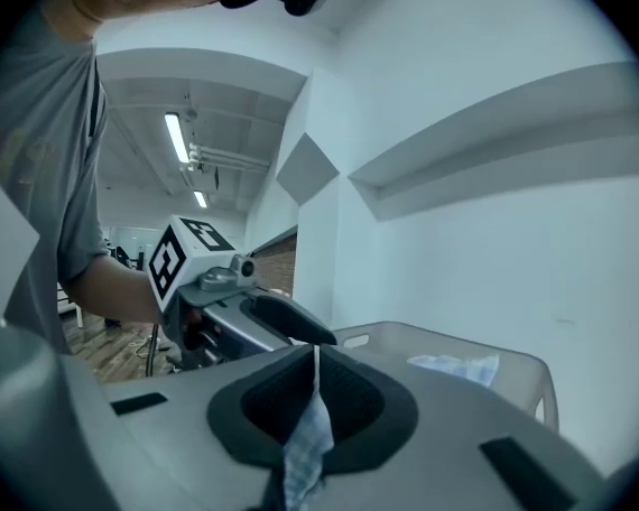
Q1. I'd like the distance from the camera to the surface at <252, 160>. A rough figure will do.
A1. Approximately 248 cm

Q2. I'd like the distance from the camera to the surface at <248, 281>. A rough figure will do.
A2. Approximately 17 cm

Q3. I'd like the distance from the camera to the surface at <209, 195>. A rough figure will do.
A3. Approximately 405 cm

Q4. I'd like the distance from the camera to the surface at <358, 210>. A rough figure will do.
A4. Approximately 60 cm

